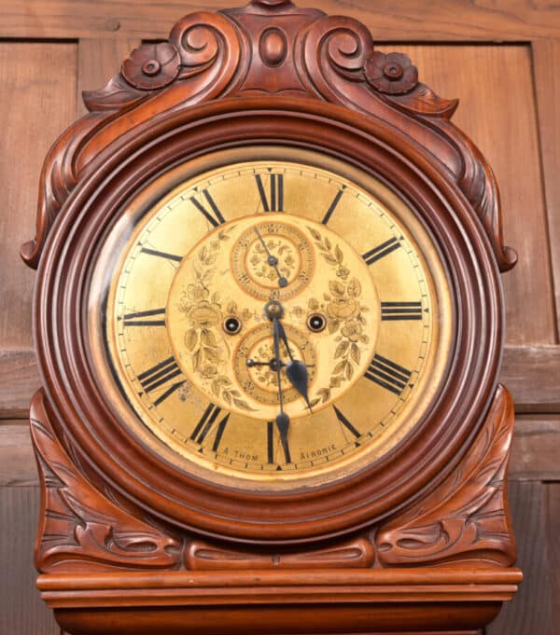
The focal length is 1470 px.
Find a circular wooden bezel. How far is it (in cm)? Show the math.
Pixel: (232, 501)
Opposite edges: (38, 288), (497, 355)
Apparent size = sqrt((497 - 38)^2 + (355 - 288)^2) = 464 px
True size ≈ 43.2 cm
Distance = focal length * true size / apparent size = 1470 * 43.2 / 464 = 136.9 cm
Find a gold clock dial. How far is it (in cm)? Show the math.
Pixel: (273, 318)
Opposite edges: (99, 273), (446, 360)
Apparent size = sqrt((446 - 99)^2 + (360 - 273)^2) = 358 px
True size ≈ 33.7 cm
Distance = focal length * true size / apparent size = 1470 * 33.7 / 358 = 138.4 cm
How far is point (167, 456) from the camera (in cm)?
134.4
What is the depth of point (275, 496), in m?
1.329
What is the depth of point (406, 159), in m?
1.411
